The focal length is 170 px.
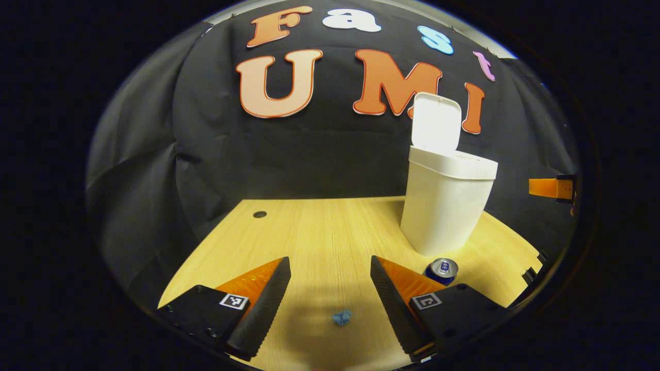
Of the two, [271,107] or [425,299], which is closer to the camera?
[425,299]

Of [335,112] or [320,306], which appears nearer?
[320,306]

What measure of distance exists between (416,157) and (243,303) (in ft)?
1.374

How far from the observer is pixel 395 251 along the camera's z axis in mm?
375

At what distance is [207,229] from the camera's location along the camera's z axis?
0.553 m

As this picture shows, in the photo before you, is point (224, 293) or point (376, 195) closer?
point (224, 293)

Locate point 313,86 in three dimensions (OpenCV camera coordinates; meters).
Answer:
(-0.053, -0.410, 0.478)

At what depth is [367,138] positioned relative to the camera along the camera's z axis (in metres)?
0.578

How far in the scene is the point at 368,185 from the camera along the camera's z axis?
2.156 ft

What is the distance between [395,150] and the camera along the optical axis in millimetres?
597

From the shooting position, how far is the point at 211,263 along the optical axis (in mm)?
308

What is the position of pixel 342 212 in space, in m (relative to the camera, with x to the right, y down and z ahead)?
(0.050, 0.095, 0.589)

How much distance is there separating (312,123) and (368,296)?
0.595m

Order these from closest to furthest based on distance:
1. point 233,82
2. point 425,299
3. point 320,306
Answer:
point 425,299 < point 320,306 < point 233,82

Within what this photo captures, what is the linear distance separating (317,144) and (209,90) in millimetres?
548

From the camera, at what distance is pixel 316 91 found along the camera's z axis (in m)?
0.489

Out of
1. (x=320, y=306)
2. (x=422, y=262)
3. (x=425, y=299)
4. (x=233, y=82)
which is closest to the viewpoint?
(x=425, y=299)

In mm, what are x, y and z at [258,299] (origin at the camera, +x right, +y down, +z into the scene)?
(-43, 78, 73)

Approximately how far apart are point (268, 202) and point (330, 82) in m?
0.589

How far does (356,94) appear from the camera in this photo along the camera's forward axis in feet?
1.636

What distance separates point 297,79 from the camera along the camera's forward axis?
459 mm

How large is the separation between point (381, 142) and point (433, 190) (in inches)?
13.85

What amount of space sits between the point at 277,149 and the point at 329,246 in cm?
42.5
